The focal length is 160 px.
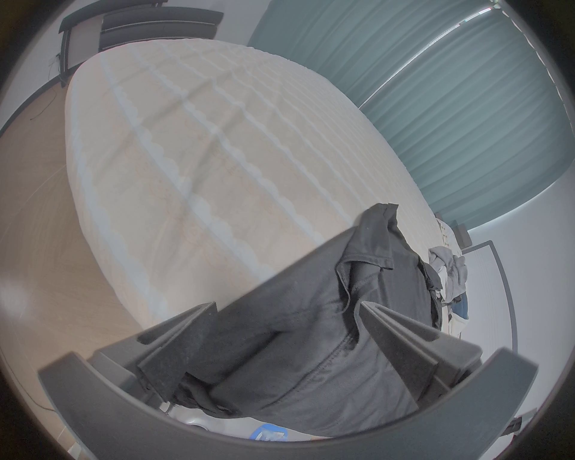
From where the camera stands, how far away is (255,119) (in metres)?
0.208

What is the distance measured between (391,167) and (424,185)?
1082mm

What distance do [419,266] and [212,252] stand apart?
479 millimetres

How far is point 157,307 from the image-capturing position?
0.281ft

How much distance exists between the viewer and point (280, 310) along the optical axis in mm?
119

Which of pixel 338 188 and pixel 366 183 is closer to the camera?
pixel 338 188

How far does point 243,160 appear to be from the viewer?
168 millimetres

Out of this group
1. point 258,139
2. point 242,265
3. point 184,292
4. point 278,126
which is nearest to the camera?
point 184,292

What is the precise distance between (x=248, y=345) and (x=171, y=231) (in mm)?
106

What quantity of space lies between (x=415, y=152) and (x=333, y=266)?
1639 mm

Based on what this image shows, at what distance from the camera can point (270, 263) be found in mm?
141

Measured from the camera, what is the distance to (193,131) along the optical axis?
0.146 meters

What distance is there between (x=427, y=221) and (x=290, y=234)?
0.945 meters

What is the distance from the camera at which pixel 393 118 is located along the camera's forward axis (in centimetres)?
102.5

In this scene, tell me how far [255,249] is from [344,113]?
709 millimetres

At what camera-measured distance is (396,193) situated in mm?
455

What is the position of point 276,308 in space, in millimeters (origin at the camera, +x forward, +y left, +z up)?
(118, 9, -64)

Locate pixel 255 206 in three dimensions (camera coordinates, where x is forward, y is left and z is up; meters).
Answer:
(0.155, 0.032, 0.023)

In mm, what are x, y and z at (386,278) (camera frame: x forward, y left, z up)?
(223, -164, -81)

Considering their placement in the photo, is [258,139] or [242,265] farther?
[258,139]

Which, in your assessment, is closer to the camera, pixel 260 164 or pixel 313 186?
pixel 260 164

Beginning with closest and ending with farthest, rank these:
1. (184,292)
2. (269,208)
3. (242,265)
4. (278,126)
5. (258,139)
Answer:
(184,292) < (242,265) < (269,208) < (258,139) < (278,126)

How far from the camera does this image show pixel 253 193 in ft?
0.522
